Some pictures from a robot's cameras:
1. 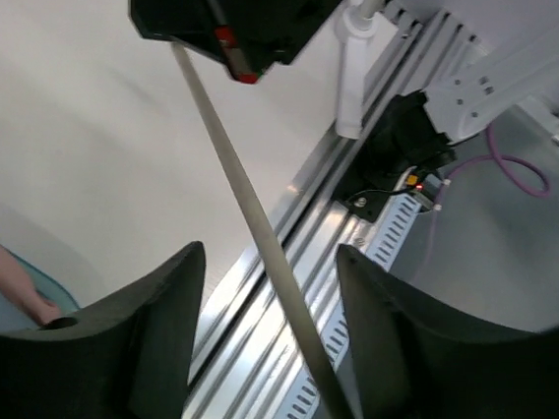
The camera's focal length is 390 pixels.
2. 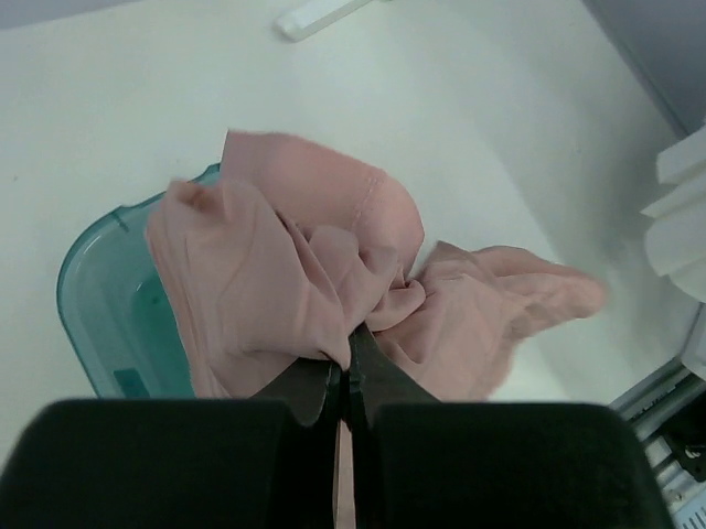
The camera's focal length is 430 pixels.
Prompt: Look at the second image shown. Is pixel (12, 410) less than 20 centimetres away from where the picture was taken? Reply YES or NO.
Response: NO.

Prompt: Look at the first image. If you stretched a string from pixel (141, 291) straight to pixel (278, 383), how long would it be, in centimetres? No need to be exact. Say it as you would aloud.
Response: Thirty-eight centimetres.

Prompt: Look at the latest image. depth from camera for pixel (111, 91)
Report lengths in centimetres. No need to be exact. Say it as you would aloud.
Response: Forty-nine centimetres.

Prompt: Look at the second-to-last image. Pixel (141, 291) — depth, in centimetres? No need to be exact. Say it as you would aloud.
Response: Ten centimetres.

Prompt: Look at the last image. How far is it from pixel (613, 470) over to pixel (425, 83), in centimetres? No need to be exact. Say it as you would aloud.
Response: Sixty-two centimetres.

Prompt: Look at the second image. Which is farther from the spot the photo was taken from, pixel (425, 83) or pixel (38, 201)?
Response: Pixel (425, 83).

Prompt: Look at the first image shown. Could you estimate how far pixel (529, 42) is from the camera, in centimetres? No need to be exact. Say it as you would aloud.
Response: Thirty centimetres.

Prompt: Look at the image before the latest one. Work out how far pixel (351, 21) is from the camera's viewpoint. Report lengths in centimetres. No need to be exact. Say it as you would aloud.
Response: Fifty-five centimetres.

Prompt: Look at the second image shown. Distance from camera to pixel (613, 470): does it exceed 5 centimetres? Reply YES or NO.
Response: NO.

